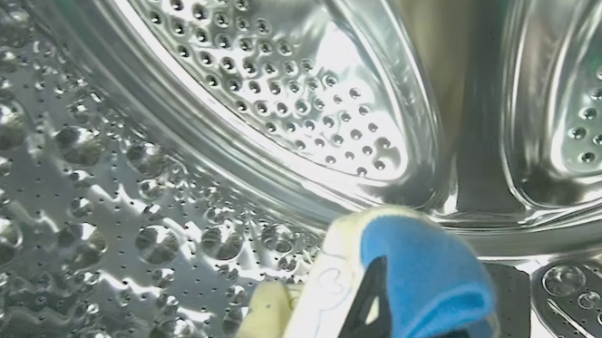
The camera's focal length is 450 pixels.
Query: Can you tell how far the surface at x=267, y=35 is from the camera, in cm?
Result: 28.7 cm
Query: What's the camera-distance offset of the surface at x=228, y=251 beyond the surface at x=523, y=22, in cm?
Result: 7.7 cm
Query: How far does the surface at x=588, y=228 lie from the point of view of this shot, in cm?
Result: 28.0 cm
Query: Estimate how far from the lens the surface at x=97, y=11 is. Measure in cm.
Result: 30.6 cm
Query: Distance between the surface at x=267, y=35 and the surface at x=523, y=22 please
Measure in cm.
Result: 15.1 cm
Query: Please verify whether the lens is less than 47 cm from the surface at x=382, y=166. (Y/N)
Result: Y
